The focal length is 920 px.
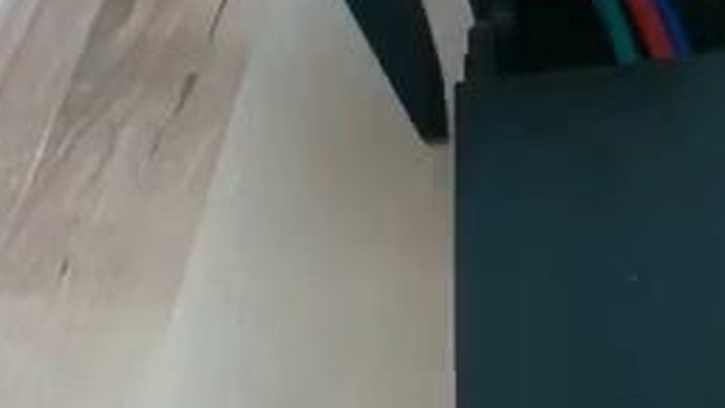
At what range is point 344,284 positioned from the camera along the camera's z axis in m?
0.164

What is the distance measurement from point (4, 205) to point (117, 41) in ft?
0.133

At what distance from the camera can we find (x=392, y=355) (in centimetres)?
15.5

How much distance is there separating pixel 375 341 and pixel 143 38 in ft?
0.286

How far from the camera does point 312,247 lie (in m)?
0.169

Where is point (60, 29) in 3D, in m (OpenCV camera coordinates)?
(-0.061, -0.036, 0.211)

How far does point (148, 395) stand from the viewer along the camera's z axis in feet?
0.543

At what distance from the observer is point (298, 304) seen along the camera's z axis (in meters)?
0.165

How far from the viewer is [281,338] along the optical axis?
162 millimetres

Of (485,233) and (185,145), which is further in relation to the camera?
(185,145)

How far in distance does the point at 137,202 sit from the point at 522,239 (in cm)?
8.9

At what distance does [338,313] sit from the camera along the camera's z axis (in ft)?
0.530

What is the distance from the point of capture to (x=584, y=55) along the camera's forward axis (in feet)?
0.459

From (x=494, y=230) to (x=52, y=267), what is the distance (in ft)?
0.316

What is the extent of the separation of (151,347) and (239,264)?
2.1cm

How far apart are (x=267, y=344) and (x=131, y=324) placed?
0.087ft

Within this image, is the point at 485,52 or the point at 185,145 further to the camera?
the point at 185,145

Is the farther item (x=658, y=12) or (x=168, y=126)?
(x=168, y=126)

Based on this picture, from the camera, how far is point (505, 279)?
11.9 centimetres

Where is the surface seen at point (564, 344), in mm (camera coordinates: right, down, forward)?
(26, 18, 113)

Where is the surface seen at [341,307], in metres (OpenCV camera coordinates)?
(-0.003, 0.018, 0.162)
